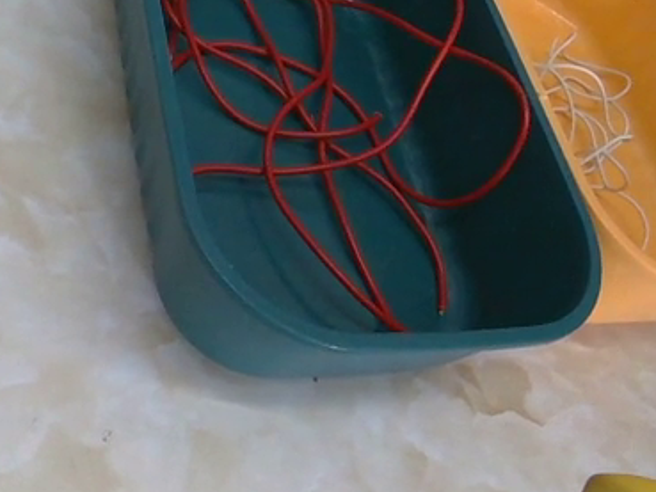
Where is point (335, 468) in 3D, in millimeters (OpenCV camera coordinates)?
(2, 78, 249)

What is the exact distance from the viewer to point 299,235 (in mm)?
274

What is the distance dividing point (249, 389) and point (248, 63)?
0.491 feet

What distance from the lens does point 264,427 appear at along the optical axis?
243 millimetres

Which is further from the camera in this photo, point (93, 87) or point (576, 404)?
point (576, 404)

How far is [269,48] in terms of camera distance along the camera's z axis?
326 mm

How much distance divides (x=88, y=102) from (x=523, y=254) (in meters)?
0.184

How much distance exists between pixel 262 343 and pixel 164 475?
57 millimetres

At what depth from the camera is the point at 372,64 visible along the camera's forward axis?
14.06 inches

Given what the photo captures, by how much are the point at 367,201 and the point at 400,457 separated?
11.0 centimetres

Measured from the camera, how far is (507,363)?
0.315m

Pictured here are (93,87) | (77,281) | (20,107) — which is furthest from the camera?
(93,87)

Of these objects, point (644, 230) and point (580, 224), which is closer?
point (580, 224)

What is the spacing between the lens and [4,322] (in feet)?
0.699

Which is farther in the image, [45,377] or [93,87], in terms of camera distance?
[93,87]

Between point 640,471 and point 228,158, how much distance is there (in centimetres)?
22.3

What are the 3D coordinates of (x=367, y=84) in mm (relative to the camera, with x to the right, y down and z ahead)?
(18, -79, 349)

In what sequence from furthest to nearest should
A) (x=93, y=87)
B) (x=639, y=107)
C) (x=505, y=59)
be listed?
(x=639, y=107) > (x=505, y=59) > (x=93, y=87)

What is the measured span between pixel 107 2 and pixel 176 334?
0.157m

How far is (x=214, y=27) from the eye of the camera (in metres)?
0.319

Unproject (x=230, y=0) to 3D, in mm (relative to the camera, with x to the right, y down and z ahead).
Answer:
(-47, -118, 333)

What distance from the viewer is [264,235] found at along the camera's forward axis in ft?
0.914

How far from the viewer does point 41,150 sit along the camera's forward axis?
24.9 cm
